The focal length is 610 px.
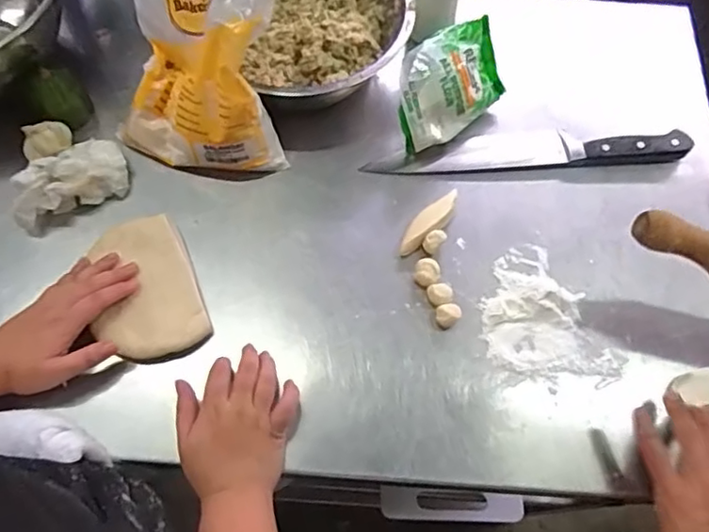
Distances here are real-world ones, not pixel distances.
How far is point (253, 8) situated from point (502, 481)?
1.554ft

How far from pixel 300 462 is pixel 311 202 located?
0.887 ft

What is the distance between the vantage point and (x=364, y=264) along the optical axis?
62.0cm

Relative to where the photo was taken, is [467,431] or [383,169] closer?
[467,431]

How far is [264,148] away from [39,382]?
1.020 ft

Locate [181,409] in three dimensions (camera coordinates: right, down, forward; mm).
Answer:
(-148, 122, 505)

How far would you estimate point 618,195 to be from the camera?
0.67m

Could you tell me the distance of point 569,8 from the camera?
2.601ft

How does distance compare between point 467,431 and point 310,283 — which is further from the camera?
point 310,283

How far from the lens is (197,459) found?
0.49 metres

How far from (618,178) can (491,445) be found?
0.33 meters

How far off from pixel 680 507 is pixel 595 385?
0.13 m

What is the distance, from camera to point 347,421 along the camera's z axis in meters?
0.55

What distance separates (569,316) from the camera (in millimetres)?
606

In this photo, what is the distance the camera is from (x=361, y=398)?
562 millimetres

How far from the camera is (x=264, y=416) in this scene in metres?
0.51

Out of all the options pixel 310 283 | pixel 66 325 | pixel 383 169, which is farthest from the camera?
pixel 383 169

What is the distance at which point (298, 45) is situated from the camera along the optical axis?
0.69 metres

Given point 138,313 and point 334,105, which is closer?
point 138,313

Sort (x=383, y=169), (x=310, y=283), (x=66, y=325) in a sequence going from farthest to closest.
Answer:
(x=383, y=169), (x=310, y=283), (x=66, y=325)

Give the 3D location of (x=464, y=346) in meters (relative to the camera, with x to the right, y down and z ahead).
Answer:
(0.106, 0.079, 0.588)

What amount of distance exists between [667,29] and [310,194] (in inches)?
20.22

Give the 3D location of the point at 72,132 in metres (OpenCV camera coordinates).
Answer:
(-0.306, -0.144, 0.650)
